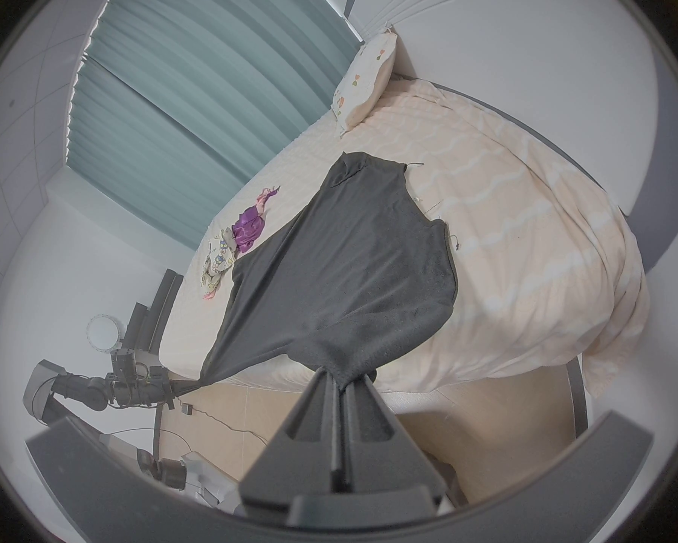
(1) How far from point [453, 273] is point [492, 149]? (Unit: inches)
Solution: approx. 9.6 in
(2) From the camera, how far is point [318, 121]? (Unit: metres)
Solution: approx. 1.030 m
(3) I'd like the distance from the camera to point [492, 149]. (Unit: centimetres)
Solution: approx. 24.2 cm
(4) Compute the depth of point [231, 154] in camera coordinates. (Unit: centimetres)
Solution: approx. 150.6 cm
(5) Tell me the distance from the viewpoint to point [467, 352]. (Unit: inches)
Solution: approx. 7.4 in
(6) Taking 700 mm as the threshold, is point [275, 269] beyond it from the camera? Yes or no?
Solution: no
